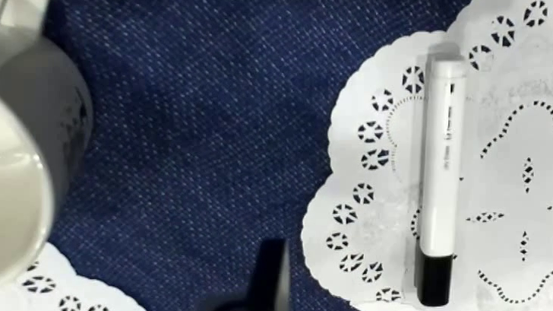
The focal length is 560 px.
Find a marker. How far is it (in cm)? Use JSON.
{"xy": [447, 66], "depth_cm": 27.9}
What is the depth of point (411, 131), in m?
0.30
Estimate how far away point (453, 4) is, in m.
0.27
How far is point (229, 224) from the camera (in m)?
0.31
